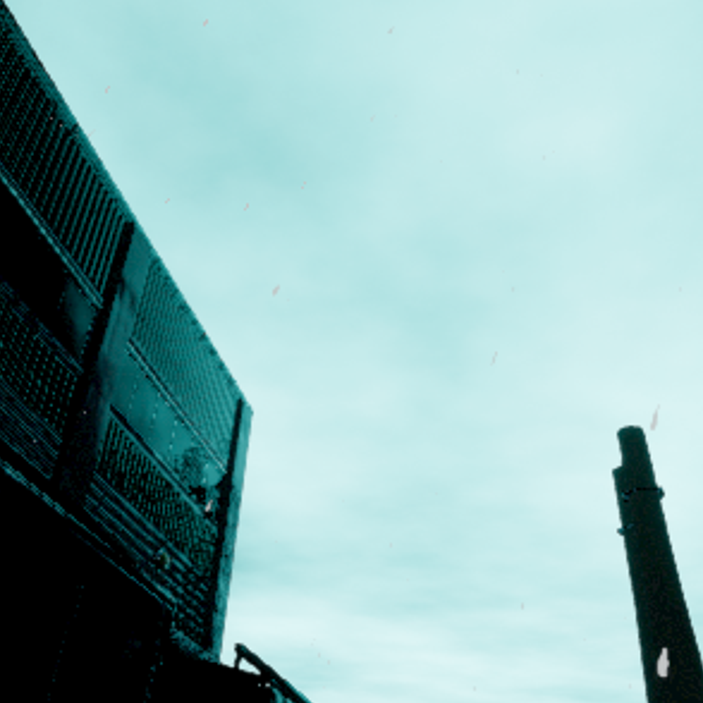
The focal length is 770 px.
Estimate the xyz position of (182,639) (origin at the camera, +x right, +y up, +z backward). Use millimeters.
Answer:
(-3340, -5545, -15138)

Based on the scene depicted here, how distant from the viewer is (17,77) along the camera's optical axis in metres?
13.4

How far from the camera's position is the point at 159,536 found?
58.5 feet

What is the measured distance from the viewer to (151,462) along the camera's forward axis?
1771cm

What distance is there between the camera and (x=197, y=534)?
65.7ft

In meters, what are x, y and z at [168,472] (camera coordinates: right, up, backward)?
(-4.50, -2.87, -18.56)

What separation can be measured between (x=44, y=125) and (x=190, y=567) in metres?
11.2

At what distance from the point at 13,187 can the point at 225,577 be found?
40.8 feet

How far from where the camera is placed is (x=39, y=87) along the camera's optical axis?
46.0ft

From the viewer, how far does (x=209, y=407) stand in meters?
21.4

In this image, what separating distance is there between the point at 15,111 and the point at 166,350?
23.7 ft

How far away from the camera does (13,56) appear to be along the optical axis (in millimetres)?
13255

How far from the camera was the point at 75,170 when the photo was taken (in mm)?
15137

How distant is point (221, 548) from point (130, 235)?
908 centimetres

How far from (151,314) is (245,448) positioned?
6.72 metres

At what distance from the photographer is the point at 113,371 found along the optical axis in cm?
1578

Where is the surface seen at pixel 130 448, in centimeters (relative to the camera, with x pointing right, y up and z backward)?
(-491, -208, -1672)
